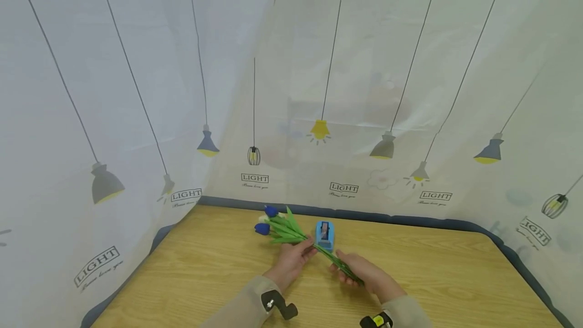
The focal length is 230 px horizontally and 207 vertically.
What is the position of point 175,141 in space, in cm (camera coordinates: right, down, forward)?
(-29.4, -6.5, 58.3)

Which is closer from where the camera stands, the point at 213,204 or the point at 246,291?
the point at 246,291

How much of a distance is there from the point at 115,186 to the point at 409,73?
724mm

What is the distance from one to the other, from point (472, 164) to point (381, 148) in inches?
10.27

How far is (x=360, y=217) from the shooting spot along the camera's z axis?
0.788 m

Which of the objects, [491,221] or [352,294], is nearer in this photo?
[352,294]

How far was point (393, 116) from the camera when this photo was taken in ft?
1.941

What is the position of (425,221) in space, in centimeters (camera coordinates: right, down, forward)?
(45.0, 21.3, 76.2)

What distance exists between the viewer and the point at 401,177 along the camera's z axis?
68.2 cm

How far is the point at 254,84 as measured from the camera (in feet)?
1.968

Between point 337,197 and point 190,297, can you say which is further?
point 337,197

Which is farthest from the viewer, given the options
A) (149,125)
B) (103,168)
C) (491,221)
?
(491,221)

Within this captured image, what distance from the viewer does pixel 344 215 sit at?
0.794 m

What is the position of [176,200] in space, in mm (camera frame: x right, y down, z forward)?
(-346, 123, 691)

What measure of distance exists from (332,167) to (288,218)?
21.6 centimetres

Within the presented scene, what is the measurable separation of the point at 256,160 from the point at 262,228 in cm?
23.0

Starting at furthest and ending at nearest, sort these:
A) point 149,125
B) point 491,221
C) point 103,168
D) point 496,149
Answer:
point 491,221 > point 496,149 > point 149,125 > point 103,168

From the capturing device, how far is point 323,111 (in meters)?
0.613

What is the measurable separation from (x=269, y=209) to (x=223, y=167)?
0.220m

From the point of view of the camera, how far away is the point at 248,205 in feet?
2.699

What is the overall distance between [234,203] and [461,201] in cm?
74.1

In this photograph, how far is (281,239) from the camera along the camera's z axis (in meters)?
0.621

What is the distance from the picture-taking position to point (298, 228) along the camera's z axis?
640 mm
